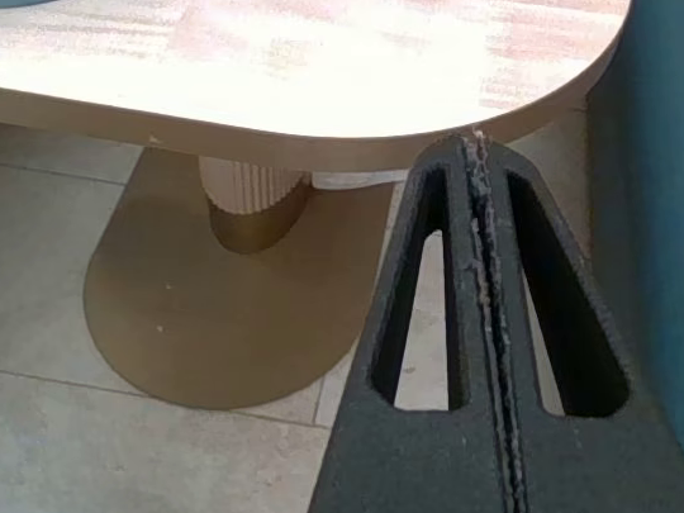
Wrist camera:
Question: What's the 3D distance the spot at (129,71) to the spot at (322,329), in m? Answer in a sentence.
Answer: The straight-line distance between the spot at (129,71) and the spot at (322,329) is 0.743 m.

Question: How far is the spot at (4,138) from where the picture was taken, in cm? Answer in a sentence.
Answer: The distance from the camera to the spot at (4,138) is 127.0 cm.

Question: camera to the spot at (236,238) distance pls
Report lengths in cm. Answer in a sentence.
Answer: The estimated depth of the spot at (236,238) from the camera is 111.8 cm.

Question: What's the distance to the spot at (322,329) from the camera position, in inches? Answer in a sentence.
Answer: The spot at (322,329) sits 41.9 in from the camera.

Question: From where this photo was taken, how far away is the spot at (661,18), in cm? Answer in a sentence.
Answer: The distance from the camera to the spot at (661,18) is 82.2 cm.

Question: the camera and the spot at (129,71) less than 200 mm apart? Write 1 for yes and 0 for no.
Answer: 0

